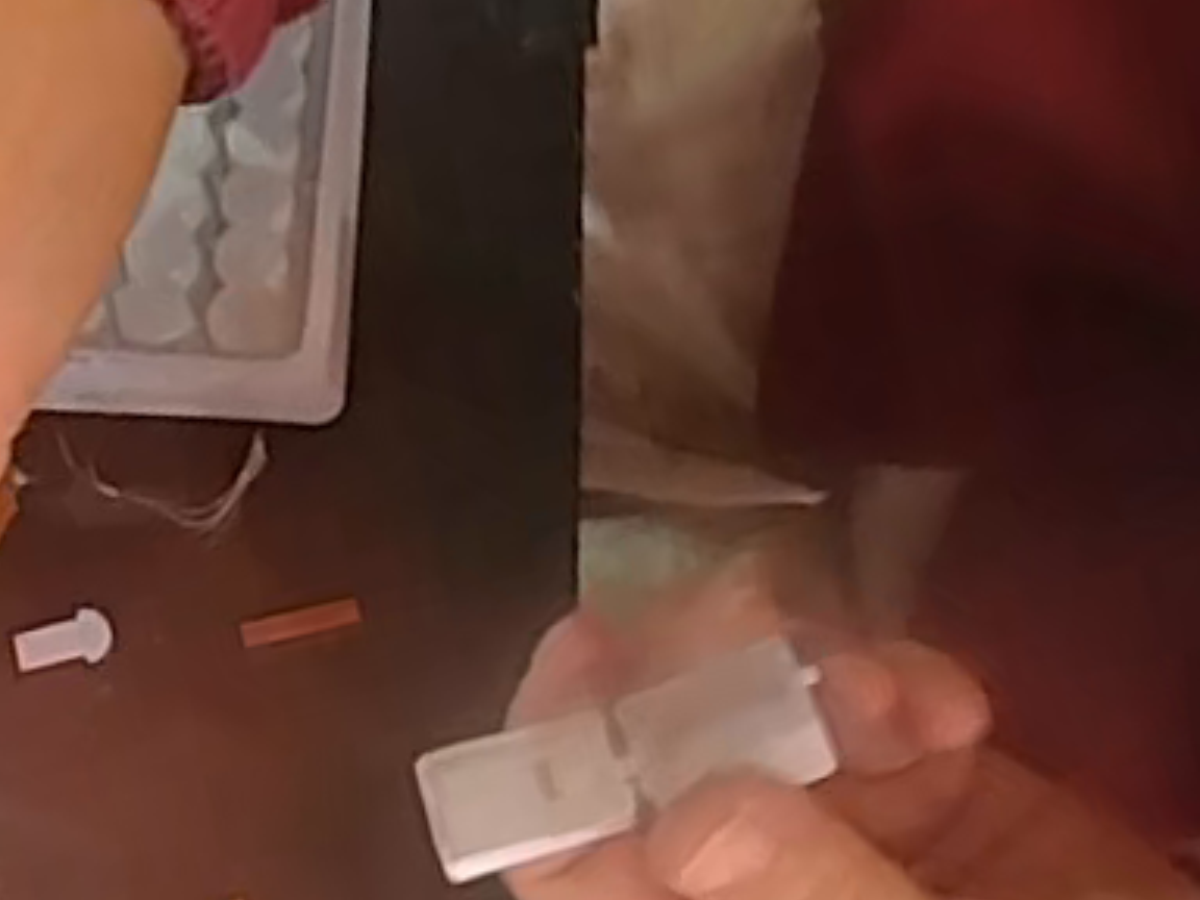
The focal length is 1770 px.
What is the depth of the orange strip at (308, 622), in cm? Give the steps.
Opposite edges: (240, 640), (361, 610)
Actual span ≈ 2.3 cm
Span in pixels = √((361 − 240)² + (640 − 610)²) = 125 px
Depth = focal length × actual span ÷ span in pixels = 1770 × 2.3 ÷ 125 = 32.6 cm
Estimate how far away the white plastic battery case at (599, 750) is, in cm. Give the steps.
Opposite edges: (424, 819), (820, 705)
Actual span ≈ 5.7 cm
Span in pixels = √((820 − 424)² + (819 − 705)²) = 412 px
Depth = focal length × actual span ÷ span in pixels = 1770 × 5.7 ÷ 412 = 24.5 cm
